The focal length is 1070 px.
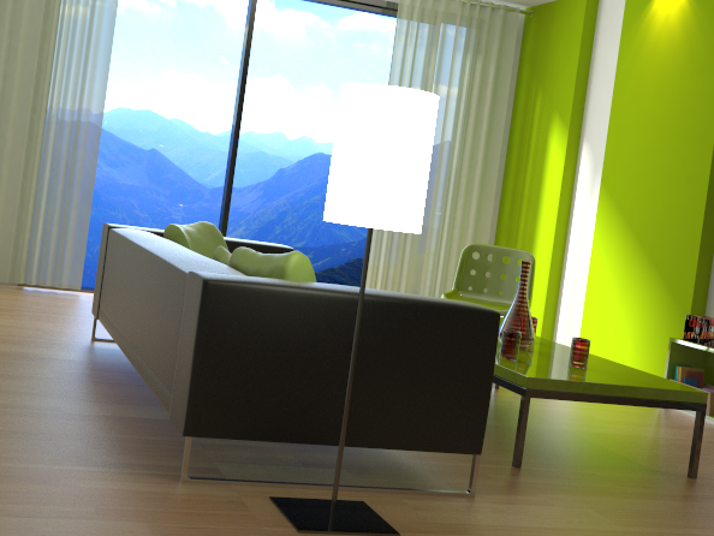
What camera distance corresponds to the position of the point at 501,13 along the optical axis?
330 inches

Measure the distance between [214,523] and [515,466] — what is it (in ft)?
5.06

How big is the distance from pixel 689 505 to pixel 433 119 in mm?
1827

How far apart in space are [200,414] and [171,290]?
59 centimetres

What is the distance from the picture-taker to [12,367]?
180 inches

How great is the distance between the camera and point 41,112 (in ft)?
23.8

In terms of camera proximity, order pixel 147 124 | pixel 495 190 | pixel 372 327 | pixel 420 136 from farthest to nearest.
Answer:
pixel 147 124 > pixel 495 190 > pixel 372 327 > pixel 420 136

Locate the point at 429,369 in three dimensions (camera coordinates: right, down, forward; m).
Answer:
(0.23, 0.32, 3.46)

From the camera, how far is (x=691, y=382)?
620 centimetres

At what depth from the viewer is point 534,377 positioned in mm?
4095

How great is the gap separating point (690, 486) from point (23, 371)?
2743 millimetres

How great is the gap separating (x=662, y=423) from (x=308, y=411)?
2.84 metres

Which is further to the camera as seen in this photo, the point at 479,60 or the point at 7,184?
the point at 479,60

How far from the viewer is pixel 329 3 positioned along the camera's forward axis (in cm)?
807

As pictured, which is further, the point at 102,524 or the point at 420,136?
the point at 420,136

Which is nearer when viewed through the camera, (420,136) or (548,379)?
(420,136)

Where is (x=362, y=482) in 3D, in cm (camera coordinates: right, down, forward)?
(2, 70, 357)

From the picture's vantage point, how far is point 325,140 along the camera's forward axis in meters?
14.2

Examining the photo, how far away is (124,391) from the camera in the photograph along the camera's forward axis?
14.5ft

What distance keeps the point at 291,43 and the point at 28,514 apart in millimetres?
11945

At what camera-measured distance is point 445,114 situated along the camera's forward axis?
8293 millimetres

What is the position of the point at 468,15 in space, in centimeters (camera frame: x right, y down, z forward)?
(86, -197, 828)

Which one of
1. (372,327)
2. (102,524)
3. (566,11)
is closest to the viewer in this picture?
(102,524)
